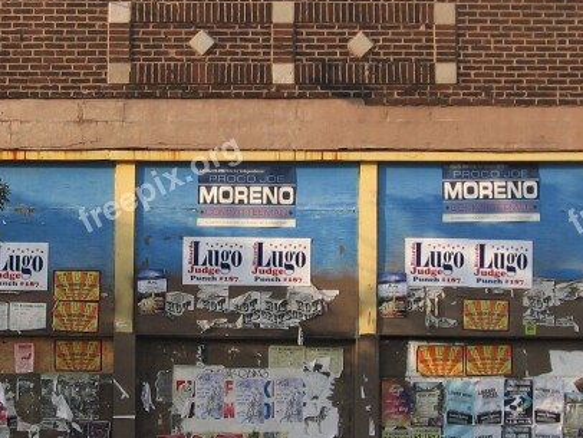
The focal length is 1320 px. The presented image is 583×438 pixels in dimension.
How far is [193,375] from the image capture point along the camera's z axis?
14.3 metres

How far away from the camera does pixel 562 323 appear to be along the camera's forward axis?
14449 millimetres

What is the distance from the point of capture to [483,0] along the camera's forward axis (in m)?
14.7

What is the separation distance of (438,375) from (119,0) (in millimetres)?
5346

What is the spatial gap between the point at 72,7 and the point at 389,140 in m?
3.75

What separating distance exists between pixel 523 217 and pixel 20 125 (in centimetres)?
552

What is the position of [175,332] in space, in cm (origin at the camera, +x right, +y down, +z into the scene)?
(-124, 122, 1415)

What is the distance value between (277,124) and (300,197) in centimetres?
83

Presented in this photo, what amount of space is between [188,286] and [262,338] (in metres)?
0.96

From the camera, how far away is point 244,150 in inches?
564

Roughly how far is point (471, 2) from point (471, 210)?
2.28 m

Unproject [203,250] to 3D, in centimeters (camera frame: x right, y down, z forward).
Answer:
(-95, 34, 1425)

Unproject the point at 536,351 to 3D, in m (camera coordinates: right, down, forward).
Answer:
(2.63, 1.42, 14.49)

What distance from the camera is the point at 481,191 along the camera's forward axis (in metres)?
14.5

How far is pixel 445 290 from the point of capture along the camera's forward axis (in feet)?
47.2

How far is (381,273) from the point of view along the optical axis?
14.4m

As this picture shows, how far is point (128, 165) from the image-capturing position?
561 inches

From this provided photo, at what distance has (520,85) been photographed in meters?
14.6
